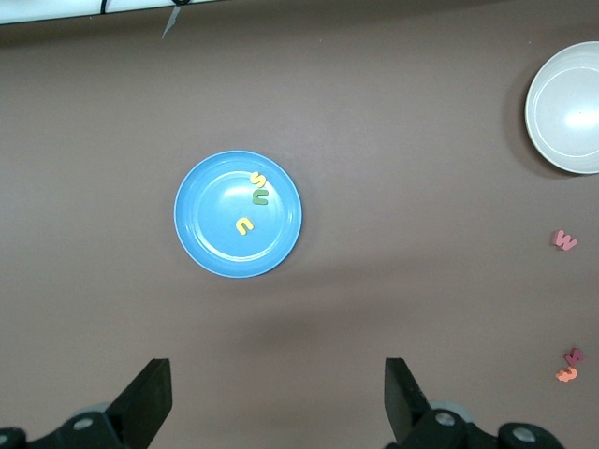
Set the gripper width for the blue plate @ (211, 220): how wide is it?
I'd estimate 200 mm.
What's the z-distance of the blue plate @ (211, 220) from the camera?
579 mm or so.
